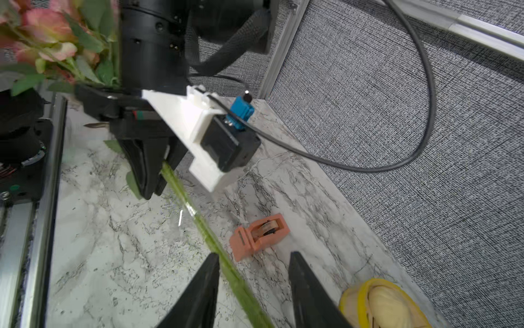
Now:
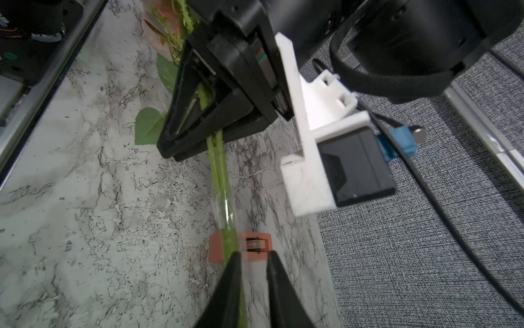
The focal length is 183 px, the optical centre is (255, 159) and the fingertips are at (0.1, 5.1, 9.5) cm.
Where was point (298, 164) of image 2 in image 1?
[194, 162]
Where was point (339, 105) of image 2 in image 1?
[204, 104]
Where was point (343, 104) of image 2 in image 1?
[204, 102]
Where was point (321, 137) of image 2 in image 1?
[195, 138]
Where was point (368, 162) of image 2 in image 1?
[227, 136]
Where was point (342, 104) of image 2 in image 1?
[204, 102]
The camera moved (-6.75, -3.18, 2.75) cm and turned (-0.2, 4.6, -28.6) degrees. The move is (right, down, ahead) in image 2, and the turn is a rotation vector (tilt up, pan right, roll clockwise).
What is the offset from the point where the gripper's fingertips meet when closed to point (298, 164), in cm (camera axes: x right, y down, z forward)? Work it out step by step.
Same point in image 1: (194, 162)
Lens distortion: small
With the camera's turn undone = (194, 162) rotated by (0.2, -4.6, 28.6) degrees = (184, 127)
Shift in x = 184 − 298 = -114 px
Pixels from centre = 184 − 255 = -71 px
Depth = (focal length × move right − pixels from centre × move ahead) ÷ shift = (183 × (-6.75) − (-71) × 2.75) ÷ (-114) = (-1235.25 − (-195.25)) ÷ (-114) = -1040 ÷ (-114) = 9.1 cm
Right of the camera = (x − centre x) × depth ÷ focal length = (298 − 255) × 9.1 ÷ 183 = 2.1 cm
Down from the camera = (y − centre y) × depth ÷ focal length = (164 − 159) × 9.1 ÷ 183 = 0.2 cm
Offset = (right, down, depth) − fingertips = (2.1, 0.2, 9.1) − (0.1, 5.1, 9.5) = (2.0, -4.9, -0.4) cm
Between the fingers? no
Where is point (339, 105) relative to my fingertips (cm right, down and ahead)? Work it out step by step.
Same point in image 1: (204, 104)
Lens distortion: small
With the camera's turn undone = (204, 104) rotated by (0.2, -4.6, 28.6) degrees = (222, 81)
Shift in x = 222 − 339 = -117 px
Pixels from centre = 222 − 255 = -33 px
Depth = (focal length × move right − pixels from centre × move ahead) ÷ shift = (183 × (-6.75) − (-33) × 2.75) ÷ (-117) = (-1235.25 − (-90.75)) ÷ (-117) = -1144.5 ÷ (-117) = 9.8 cm
Right of the camera ≈ 4.5 cm
Down from the camera ≈ -2.7 cm
Offset = (right, down, depth) − fingertips = (4.5, -2.7, 9.8) − (0.1, 5.1, 9.5) = (4.4, -7.8, 0.3) cm
Between the fingers? no
